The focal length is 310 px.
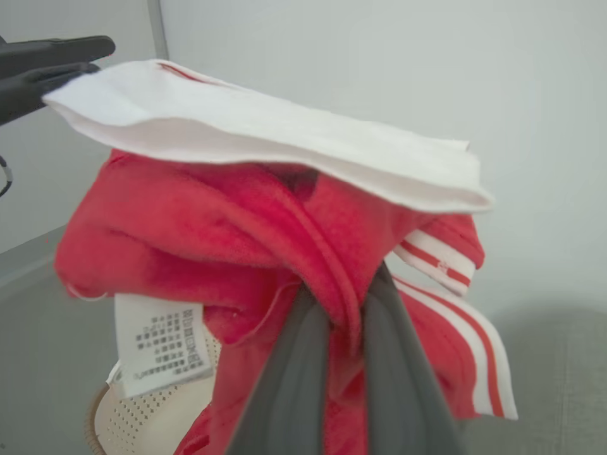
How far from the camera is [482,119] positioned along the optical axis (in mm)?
437

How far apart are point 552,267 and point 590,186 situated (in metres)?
0.135

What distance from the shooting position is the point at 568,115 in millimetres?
358

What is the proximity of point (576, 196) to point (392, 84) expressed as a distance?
306 millimetres

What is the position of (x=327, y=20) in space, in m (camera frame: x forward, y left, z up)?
(0.489, -0.038, 0.331)

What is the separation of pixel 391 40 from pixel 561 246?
0.395 meters

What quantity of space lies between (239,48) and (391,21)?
30.8cm

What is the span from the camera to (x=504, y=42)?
15.01 inches

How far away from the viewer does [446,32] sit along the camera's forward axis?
428mm

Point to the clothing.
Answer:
(212, 234)

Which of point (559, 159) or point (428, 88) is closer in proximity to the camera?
point (559, 159)

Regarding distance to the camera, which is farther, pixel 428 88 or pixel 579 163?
pixel 428 88

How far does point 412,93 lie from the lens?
0.469 m

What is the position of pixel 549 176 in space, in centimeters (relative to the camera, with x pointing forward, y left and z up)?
(39.9, -34.0, 7.1)

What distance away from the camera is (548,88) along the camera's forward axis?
365mm

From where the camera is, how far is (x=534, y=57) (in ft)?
1.192

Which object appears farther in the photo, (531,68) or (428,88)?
(428,88)

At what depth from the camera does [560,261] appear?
0.425 m
